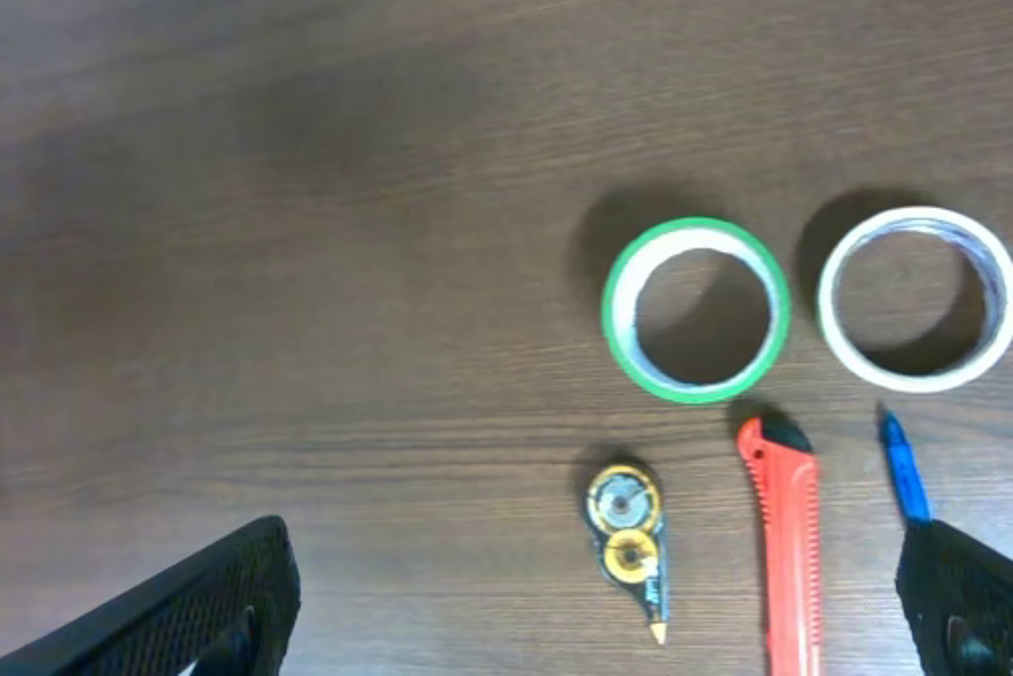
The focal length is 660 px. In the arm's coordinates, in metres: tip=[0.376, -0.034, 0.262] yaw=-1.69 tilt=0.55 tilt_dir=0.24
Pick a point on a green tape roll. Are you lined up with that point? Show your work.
Green tape roll: pixel (693, 233)
Going straight down, the gripper lands at: (709, 417)
Gap right in the image ≈ -0.006 m
Gap up in the image ≈ 0.092 m
Image right, in the arm's axes = (cos(yaw), sin(yaw)) = (cos(-1.69), sin(-1.69)) = (-0.119, -0.993)
Image up, in the arm's axes = (-sin(yaw), cos(yaw)) = (0.993, -0.119)
Move = gap right × image right + gap up × image up = -0.006 × (-0.119, -0.993) + 0.092 × (0.993, -0.119) = (0.092, -0.005) m
New position = tip + move = (0.376, -0.034) + (0.092, -0.005) = (0.468, -0.039) m
Length of the move = √(0.092² + (-0.005)²) = 0.092 m
Lined up (within 0.02 m)? 0.092 ≥ 0.02, so no
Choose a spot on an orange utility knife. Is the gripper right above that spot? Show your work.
Orange utility knife: pixel (777, 455)
Going straight down, the gripper lands at: (709, 417)
Gap right in the image ≈ 0.034 m
Gap up in the image ≈ -0.017 m
Image right, in the arm's axes = (cos(yaw), sin(yaw)) = (cos(-1.69), sin(-1.69)) = (-0.119, -0.993)
Image up, in the arm's axes = (-sin(yaw), cos(yaw)) = (0.993, -0.119)
Move = gap right × image right + gap up × image up = 0.034 × (-0.119, -0.993) + (-0.017) × (0.993, -0.119) = (-0.021, -0.032) m
New position = tip + move = (0.376, -0.034) + (-0.021, -0.032) = (0.355, -0.066) m
Length of the move = √((-0.021)² + (-0.032)²) = 0.038 m
Lined up (within 0.02 m)? 0.038 ≥ 0.02, so no
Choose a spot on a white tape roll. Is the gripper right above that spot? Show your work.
White tape roll: pixel (929, 220)
Going straight down, the gripper lands at: (709, 417)
Gap right in the image ≈ 0.108 m
Gap up in the image ≈ 0.100 m
Image right, in the arm's axes = (cos(yaw), sin(yaw)) = (cos(-1.69), sin(-1.69)) = (-0.119, -0.993)
Image up, in the arm's axes = (-sin(yaw), cos(yaw)) = (0.993, -0.119)
Move = gap right × image right + gap up × image up = 0.108 × (-0.119, -0.993) + 0.100 × (0.993, -0.119) = (0.086, -0.119) m
New position = tip + move = (0.376, -0.034) + (0.086, -0.119) = (0.462, -0.153) m
Length of the move = √(0.086² + (-0.119)²) = 0.147 m
Lined up (within 0.02 m)? 0.147 ≥ 0.02, so no
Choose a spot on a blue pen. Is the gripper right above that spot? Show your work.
Blue pen: pixel (907, 485)
Going straight down, the gripper lands at: (709, 417)
Gap right in the image ≈ 0.097 m
Gap up in the image ≈ -0.031 m
Image right, in the arm's axes = (cos(yaw), sin(yaw)) = (cos(-1.69), sin(-1.69)) = (-0.119, -0.993)
Image up, in the arm's axes = (-sin(yaw), cos(yaw)) = (0.993, -0.119)
Move = gap right × image right + gap up × image up = 0.097 × (-0.119, -0.993) + (-0.031) × (0.993, -0.119) = (-0.042, -0.093) m
New position = tip + move = (0.376, -0.034) + (-0.042, -0.093) = (0.334, -0.127) m
Length of the move = √((-0.042)² + (-0.093)²) = 0.102 m
Lined up (within 0.02 m)? 0.102 ≥ 0.02, so no
